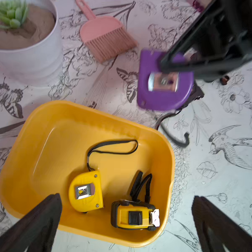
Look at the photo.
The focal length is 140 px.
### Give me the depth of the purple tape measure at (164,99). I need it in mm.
167 mm

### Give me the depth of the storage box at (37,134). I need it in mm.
240 mm

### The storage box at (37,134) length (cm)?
24.0 cm

